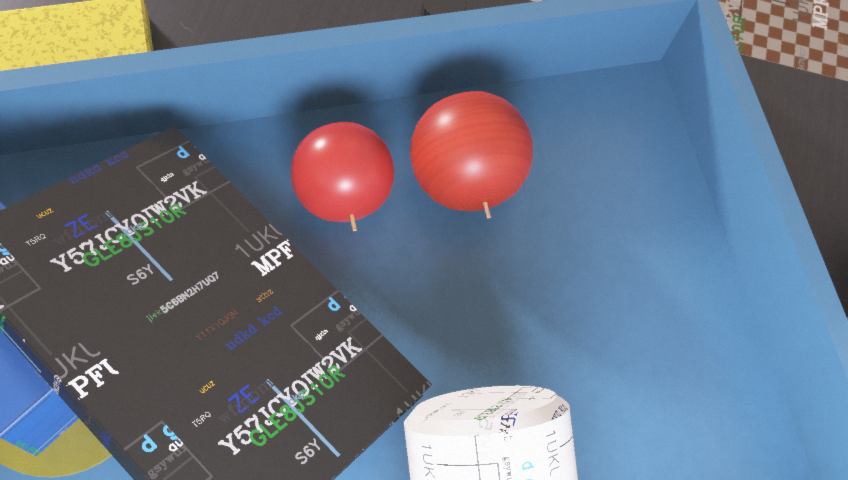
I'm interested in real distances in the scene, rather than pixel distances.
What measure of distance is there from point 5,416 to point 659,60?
488 millimetres

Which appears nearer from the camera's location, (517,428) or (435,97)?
(517,428)

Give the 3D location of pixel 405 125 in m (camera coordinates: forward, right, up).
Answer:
(0.620, -0.013, 0.079)

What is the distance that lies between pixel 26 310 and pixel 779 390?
44.6 cm

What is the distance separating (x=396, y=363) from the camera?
510mm

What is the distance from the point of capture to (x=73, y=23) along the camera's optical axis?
1.966 ft

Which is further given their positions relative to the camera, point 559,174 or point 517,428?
point 559,174

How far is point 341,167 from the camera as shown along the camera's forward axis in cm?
53.4

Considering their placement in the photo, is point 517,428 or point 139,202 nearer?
point 517,428

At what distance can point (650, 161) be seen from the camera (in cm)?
62.7

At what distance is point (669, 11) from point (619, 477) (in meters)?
0.305

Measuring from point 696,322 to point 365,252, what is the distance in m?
0.219

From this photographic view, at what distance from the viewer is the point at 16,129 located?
1.841 feet

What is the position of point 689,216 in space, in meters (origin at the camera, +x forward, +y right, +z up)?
(0.614, 0.181, 0.016)

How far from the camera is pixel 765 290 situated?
0.572 meters

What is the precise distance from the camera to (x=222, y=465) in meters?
0.440

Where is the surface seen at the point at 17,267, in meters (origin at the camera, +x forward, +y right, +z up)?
(0.462, -0.208, -0.014)

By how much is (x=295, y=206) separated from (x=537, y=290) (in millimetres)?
167

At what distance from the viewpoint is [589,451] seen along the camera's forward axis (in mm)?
546

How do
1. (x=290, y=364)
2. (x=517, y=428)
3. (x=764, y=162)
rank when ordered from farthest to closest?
(x=764, y=162) → (x=290, y=364) → (x=517, y=428)

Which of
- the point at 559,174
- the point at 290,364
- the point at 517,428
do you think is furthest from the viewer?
the point at 559,174

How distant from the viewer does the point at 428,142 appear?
54.5 centimetres

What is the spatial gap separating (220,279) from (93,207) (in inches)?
3.16
